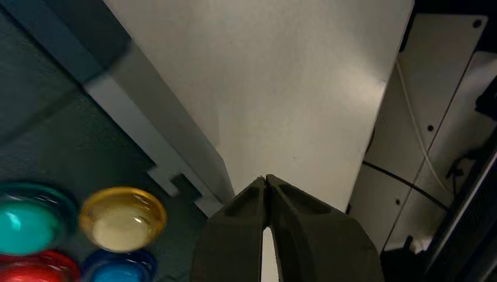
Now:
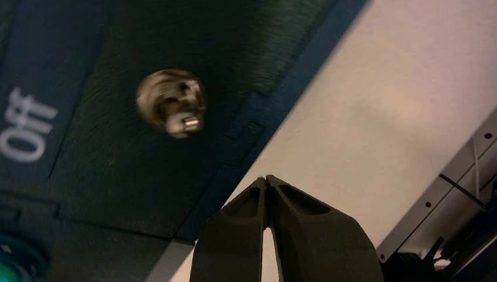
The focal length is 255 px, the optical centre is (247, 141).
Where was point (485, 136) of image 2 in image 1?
[428, 128]
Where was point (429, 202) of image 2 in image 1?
[398, 199]
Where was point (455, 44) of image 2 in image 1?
[280, 118]
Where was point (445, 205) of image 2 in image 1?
[410, 201]
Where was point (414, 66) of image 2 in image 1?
[249, 146]
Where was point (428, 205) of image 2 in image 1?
[397, 202]
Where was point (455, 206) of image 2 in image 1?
[419, 202]
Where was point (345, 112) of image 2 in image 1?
hidden
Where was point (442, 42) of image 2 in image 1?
[263, 122]
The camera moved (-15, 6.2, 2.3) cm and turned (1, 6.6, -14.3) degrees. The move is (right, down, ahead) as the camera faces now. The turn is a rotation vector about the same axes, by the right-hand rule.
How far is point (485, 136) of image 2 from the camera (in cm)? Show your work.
Same point in image 1: (428, 128)
Lens distortion: small
Without the rotation = (428, 128) rotated by (-1, -6.6, 14.3) degrees = (385, 172)
Shift in x = 385 - 485 = -100 px
Pixels from centre = 385 - 247 = 138 px
Depth = (focal length * move right - pixels from centre * move ahead) / shift = (255 * (-15) - 138 * 2.3) / (-100) = (-3825 - 317.4) / (-100) = -4142.4 / (-100) = 41.4 cm
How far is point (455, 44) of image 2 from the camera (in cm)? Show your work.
Same point in image 1: (280, 118)
Lens distortion: small
Without the rotation = (280, 118) rotated by (-1, -6.6, 14.3) degrees = (255, 128)
Shift in x = 255 - 455 = -200 px
Pixels from centre = 255 - 247 = 8 px
Depth = (focal length * move right - pixels from centre * move ahead) / shift = (255 * (-15) - 8 * 2.3) / (-200) = (-3825 - 18.4) / (-200) = -3843.4 / (-200) = 19.2 cm
